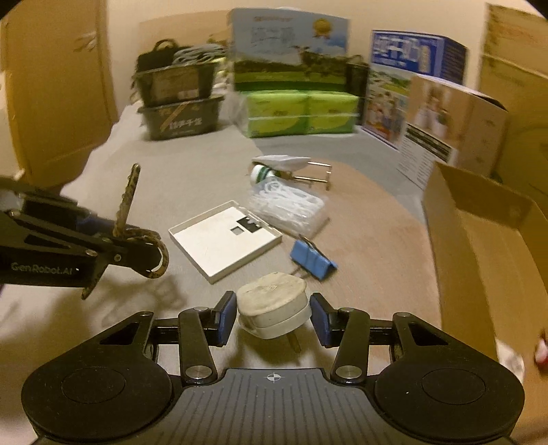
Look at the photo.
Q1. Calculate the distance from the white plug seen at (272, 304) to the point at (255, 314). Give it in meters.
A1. 0.009

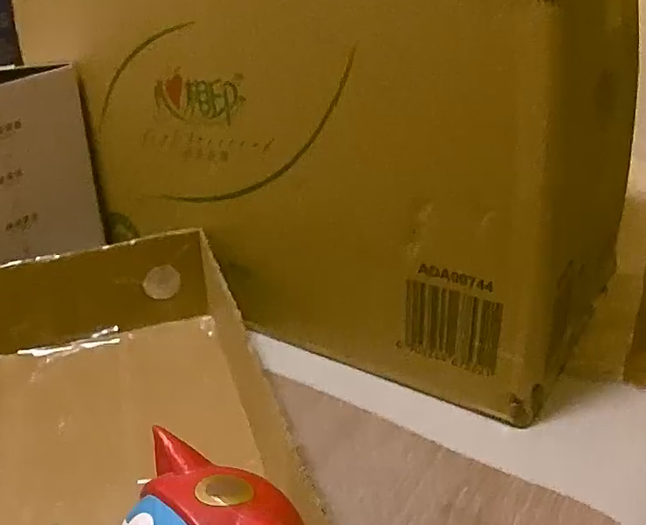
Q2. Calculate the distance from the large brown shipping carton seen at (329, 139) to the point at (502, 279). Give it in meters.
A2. 0.111

